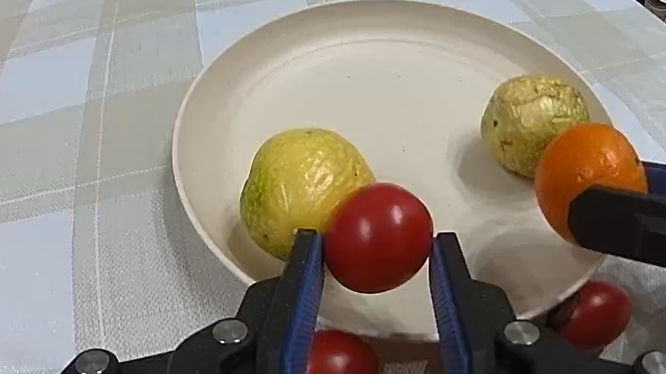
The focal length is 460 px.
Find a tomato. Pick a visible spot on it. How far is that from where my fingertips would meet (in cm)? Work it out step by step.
Where the fingertips would meet: pixel (374, 245), depth ≈ 13.1 cm
Tomato: pixel (379, 236), depth ≈ 11.2 cm
Ahead = object depth − fingertip depth = 11.2 − 13.1 = -1.9 cm
Right of the fingertips ≈ 0.1 cm
Down from the fingertips ≈ -0.7 cm
Straight-line distance = √(ahead² + right² + down²) = √((-1.9)² + 0.1² + (-0.7)²) = 2.0 cm
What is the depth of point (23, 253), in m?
0.153
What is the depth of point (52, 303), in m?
0.140
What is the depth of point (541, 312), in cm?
13.0
